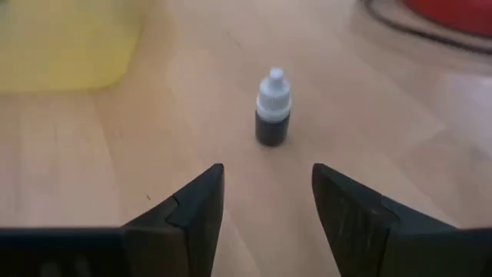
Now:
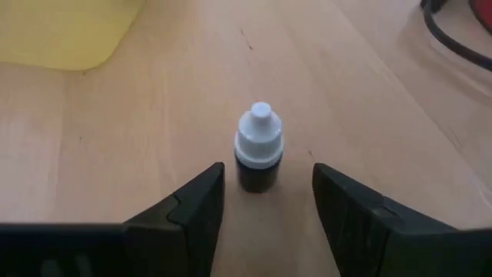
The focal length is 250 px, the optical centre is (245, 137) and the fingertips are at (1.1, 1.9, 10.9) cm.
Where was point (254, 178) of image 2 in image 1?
[270, 130]
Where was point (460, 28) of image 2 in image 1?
[391, 9]
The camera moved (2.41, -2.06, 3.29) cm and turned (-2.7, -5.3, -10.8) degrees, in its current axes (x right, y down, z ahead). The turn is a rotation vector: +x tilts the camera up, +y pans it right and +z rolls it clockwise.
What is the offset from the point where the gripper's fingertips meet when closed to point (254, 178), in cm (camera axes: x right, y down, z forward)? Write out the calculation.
In image 1: (270, 130)
Lens distortion: small
Without the rotation = (270, 130) rotated by (2.7, 5.3, 10.8) degrees = (296, 125)
Shift in y = 125 − 178 = -53 px
Pixels from centre = 125 − 137 = -12 px
Depth = (focal length × move down − pixels from centre × move ahead) / shift = (250 × (-2.06) − (-12) × 3.29) / (-53) = (-515 − (-39.48)) / (-53) = -475.52 / (-53) = 9.0 cm
Right of the camera = (x − centre x) × depth / focal length = (254 − 245) × 9.0 / 250 = 0.3 cm
Down from the camera = (y − centre y) × depth / focal length = (178 − 137) × 9.0 / 250 = 1.5 cm
From the fingertips = (right, down, depth) − fingertips = (0.3, 1.5, 9.0) − (1.1, 1.9, 10.9) = (-0.8, -0.4, -1.9) cm
Would closing now pinch that exact spot? maybe
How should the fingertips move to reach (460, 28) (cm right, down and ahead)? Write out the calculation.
In image 1: (391, 9)
Lens distortion: small
Without the rotation = (391, 9) rotated by (2.7, 5.3, 10.8) degrees = (453, 20)
Shift in y = 20 − 28 = -8 px, too small to triangulate
Estimated depth ≈ 16.4 cm
Right of the camera ≈ 14.3 cm
Down from the camera ≈ -7.2 cm
From the fingertips = (right, down, depth) − fingertips = (14.3, -7.2, 16.4) − (1.1, 1.9, 10.9) = (13.2, -9.1, 5.5) cm
Would closing now pinch that exact spot? no
